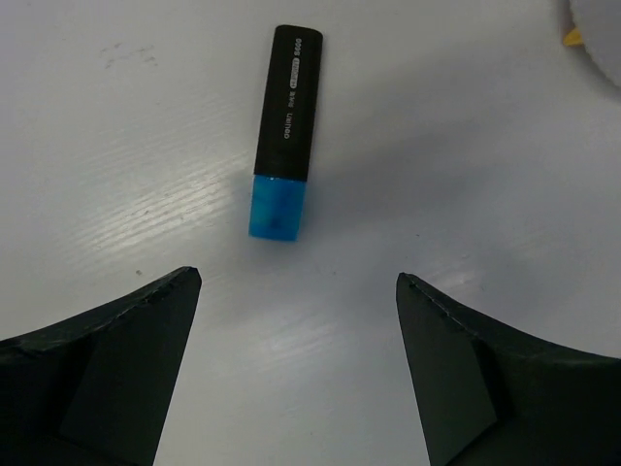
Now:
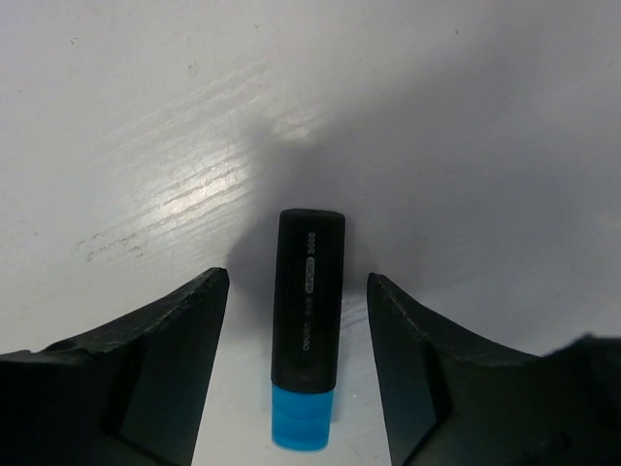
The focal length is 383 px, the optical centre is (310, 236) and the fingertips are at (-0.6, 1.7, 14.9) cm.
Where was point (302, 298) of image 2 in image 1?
[287, 92]
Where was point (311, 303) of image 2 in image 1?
[294, 97]
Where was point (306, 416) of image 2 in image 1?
[279, 203]
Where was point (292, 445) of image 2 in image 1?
[265, 233]
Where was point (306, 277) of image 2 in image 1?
[292, 75]
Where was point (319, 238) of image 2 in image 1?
[304, 45]
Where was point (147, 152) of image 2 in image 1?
out of view
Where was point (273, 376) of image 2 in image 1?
[255, 167]
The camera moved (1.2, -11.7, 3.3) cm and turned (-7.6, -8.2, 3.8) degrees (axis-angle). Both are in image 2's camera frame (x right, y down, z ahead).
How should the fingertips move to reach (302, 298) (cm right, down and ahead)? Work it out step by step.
Match in image 1: (287, 92)
Lens distortion: small
With the camera's turn undone = (287, 92) rotated by (7.6, 8.2, -3.8) degrees = (330, 31)
Shift in y = 31 − 298 = -267 px
Pixels from centre = 31 − 236 = -205 px
Depth = (focal length × move down − pixels from centre × move ahead) ÷ shift = (383 × (-11.7) − (-205) × 3.3) ÷ (-267) = (-4481.1 − (-676.5)) ÷ (-267) = -3804.6 ÷ (-267) = 14.2 cm
Right of the camera = (x − centre x) × depth ÷ focal length = (302 − 310) × 14.2 ÷ 383 = -0.3 cm
Down from the camera = (y − centre y) × depth ÷ focal length = (298 − 236) × 14.2 ÷ 383 = 2.3 cm
Offset = (right, down, depth) − fingertips = (-0.3, 2.3, 14.2) − (-0.6, 1.7, 14.9) = (0.3, 0.6, -0.7) cm
Between the fingers? yes
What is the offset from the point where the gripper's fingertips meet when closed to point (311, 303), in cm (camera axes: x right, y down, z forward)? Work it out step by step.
Match in image 1: (294, 97)
Lens distortion: small
With the camera's turn undone = (294, 97) rotated by (7.6, 8.2, -3.8) degrees = (338, 35)
Shift in y = 35 − 303 = -268 px
Pixels from centre = 35 − 236 = -201 px
Depth = (focal length × move down − pixels from centre × move ahead) ÷ shift = (383 × (-11.7) − (-201) × 3.3) ÷ (-268) = (-4481.1 − (-663.3)) ÷ (-268) = -3817.8 ÷ (-268) = 14.2 cm
Right of the camera = (x − centre x) × depth ÷ focal length = (311 − 310) × 14.2 ÷ 383 = 0.0 cm
Down from the camera = (y − centre y) × depth ÷ focal length = (303 − 236) × 14.2 ÷ 383 = 2.5 cm
Offset = (right, down, depth) − fingertips = (0.0, 2.5, 14.2) − (-0.6, 1.7, 14.9) = (0.6, 0.8, -0.7) cm
Between the fingers? yes
